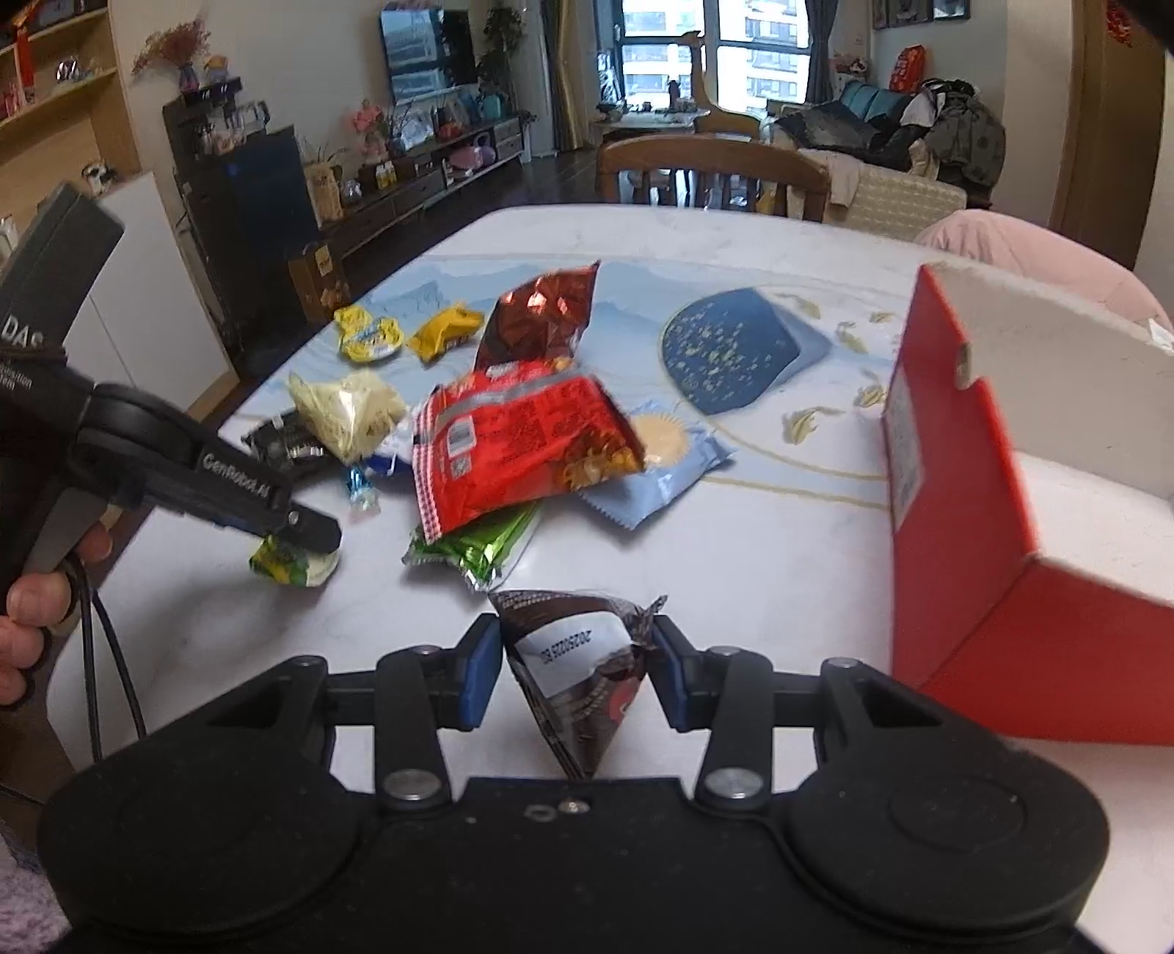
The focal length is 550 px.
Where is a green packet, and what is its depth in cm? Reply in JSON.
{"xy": [486, 548], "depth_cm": 23.8}
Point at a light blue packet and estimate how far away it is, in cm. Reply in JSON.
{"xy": [682, 452], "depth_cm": 27.3}
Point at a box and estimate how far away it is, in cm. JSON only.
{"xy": [320, 279], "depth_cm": 203.1}
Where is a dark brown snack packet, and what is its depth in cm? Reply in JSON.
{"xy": [540, 319], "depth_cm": 29.9}
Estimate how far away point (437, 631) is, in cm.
23.2
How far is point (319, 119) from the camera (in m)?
2.19
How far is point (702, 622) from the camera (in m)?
0.23
